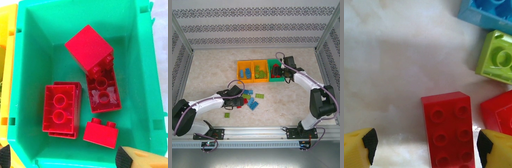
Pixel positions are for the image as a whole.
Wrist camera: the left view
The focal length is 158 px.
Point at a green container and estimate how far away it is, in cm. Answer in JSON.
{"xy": [33, 45], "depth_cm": 16.9}
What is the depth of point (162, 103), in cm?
10.8
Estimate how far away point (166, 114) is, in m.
0.113
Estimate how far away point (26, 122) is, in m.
0.150
